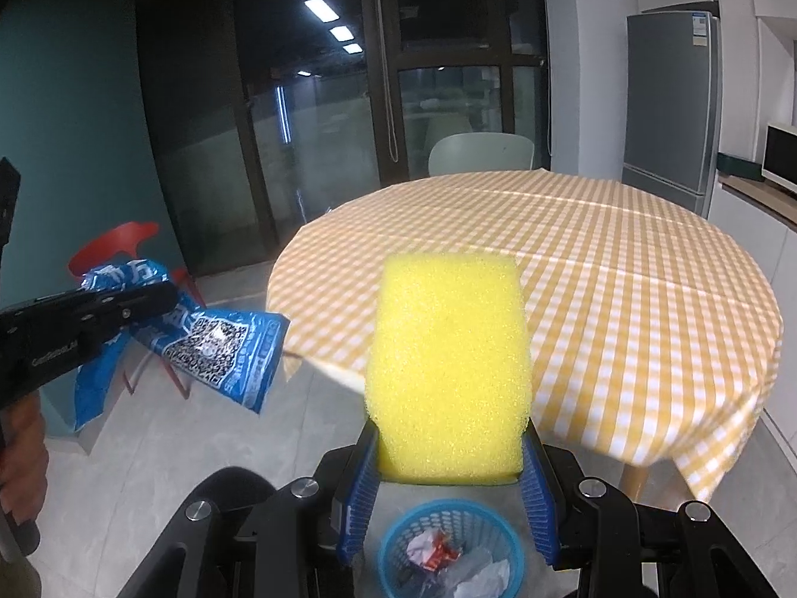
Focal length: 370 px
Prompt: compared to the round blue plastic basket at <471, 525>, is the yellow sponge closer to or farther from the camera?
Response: Closer.

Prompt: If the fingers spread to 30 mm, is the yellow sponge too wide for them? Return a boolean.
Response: True

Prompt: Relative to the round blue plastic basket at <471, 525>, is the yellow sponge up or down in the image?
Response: Up.

